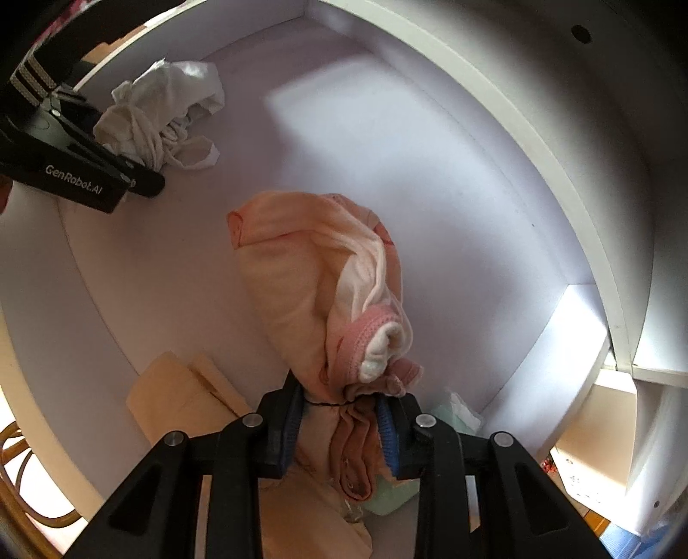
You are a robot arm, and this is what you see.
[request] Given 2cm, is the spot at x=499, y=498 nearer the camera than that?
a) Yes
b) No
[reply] b) No
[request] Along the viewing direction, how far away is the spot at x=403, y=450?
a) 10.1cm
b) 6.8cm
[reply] b) 6.8cm
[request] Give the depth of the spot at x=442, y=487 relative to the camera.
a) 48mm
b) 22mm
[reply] a) 48mm
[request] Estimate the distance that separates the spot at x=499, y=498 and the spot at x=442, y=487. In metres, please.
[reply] 0.017m
